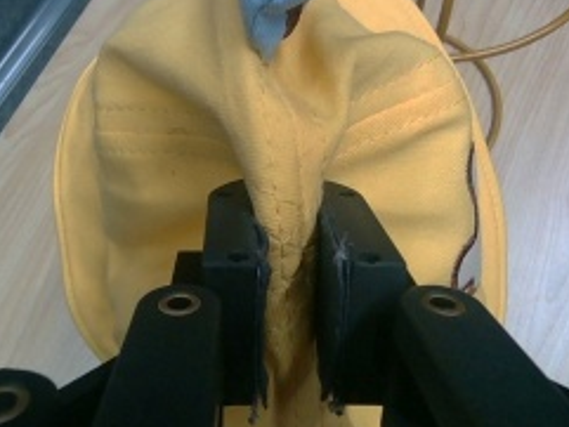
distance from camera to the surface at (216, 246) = 8.3 centimetres
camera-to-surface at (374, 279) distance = 8.0 centimetres
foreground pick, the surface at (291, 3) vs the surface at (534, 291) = The surface at (291, 3)
